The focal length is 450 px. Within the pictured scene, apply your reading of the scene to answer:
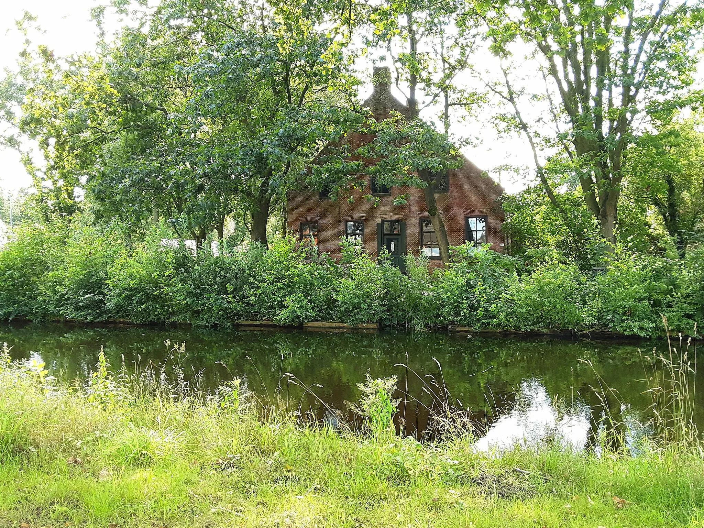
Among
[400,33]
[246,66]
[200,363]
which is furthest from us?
[246,66]

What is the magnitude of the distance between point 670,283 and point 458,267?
5.54 meters

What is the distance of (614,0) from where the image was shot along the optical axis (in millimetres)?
5246

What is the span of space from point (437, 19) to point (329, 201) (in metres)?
10.2

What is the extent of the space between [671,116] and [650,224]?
413 inches

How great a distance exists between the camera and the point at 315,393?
739 centimetres

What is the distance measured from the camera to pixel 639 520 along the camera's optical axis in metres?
2.83

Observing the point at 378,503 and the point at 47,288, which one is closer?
the point at 378,503

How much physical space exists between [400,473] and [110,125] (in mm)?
18572

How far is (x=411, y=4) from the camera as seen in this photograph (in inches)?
570

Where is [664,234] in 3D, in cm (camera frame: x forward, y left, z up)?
(2022, -1389, 131)

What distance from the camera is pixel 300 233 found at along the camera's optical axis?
23.6 metres

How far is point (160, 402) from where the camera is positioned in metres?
4.88

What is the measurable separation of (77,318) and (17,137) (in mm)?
18380

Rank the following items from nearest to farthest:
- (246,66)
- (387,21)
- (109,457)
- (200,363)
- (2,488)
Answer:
1. (2,488)
2. (109,457)
3. (387,21)
4. (200,363)
5. (246,66)

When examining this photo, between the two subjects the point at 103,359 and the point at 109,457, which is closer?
the point at 109,457

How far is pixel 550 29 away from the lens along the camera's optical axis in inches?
258

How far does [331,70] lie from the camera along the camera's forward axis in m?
12.1

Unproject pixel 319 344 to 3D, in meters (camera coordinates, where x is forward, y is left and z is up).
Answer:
(11.99, 0.85, -2.13)

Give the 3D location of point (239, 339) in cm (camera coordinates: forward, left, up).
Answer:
(1305, 324, -216)

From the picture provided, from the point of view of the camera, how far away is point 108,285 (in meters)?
16.3

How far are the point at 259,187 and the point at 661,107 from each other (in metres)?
13.2

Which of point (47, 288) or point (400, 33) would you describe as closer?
point (400, 33)
